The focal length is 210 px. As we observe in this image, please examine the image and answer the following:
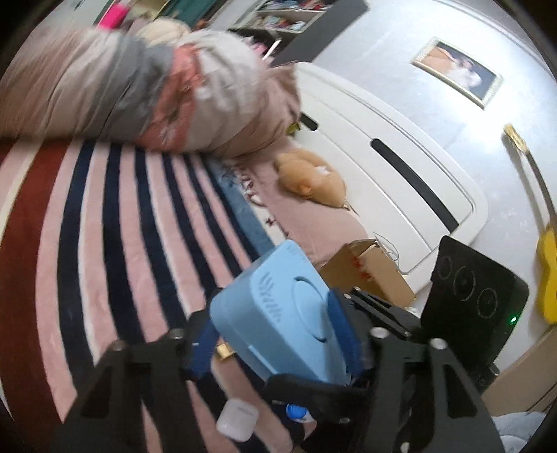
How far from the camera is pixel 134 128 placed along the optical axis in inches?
13.55

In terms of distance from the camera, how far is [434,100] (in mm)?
734

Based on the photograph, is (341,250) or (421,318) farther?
(341,250)

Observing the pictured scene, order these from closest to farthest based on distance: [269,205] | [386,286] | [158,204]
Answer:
[158,204] < [386,286] < [269,205]

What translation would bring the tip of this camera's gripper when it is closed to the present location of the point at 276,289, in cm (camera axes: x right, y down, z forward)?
(-0.1, -0.9, -3.2)

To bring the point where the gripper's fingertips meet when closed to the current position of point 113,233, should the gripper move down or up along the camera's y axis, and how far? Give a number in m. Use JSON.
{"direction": "up", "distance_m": 0.037}

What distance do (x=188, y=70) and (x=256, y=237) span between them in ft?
1.41

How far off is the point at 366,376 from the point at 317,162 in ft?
2.58

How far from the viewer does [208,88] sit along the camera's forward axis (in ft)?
1.24

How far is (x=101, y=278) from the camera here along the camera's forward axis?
190 mm

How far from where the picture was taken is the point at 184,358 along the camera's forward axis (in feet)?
0.21

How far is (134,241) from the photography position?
0.26 m

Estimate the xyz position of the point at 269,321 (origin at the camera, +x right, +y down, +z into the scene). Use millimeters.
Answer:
(-3, 34, 80)

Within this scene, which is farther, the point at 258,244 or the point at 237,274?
the point at 258,244

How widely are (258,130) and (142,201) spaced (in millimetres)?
390

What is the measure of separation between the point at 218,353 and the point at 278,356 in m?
0.19

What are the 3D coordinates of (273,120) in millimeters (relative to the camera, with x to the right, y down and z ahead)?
(-14, -338, 564)

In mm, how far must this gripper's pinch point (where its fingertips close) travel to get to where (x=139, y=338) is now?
181

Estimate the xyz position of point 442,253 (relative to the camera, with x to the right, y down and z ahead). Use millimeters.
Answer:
(124, 14, 126)

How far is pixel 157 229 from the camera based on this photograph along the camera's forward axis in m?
0.31

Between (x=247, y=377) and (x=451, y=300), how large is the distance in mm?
249

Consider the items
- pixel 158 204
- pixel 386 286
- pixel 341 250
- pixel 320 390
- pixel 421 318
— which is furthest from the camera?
pixel 386 286

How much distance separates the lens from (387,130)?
0.80 metres

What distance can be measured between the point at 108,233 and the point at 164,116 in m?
0.30

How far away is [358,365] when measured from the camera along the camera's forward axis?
0.222 ft

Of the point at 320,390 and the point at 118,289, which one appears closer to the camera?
the point at 320,390

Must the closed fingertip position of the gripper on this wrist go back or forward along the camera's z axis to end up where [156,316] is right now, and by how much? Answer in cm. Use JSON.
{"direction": "forward", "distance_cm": 8.5}
